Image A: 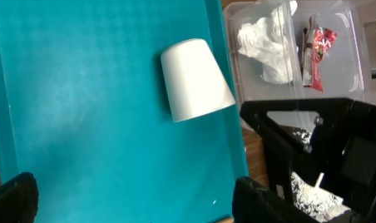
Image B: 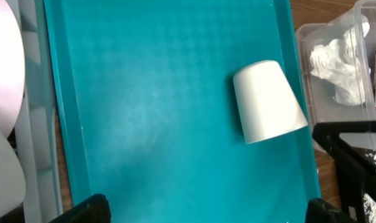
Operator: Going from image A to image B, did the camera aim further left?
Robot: yes
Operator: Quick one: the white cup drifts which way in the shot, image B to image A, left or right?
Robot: left
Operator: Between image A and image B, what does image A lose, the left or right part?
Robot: left
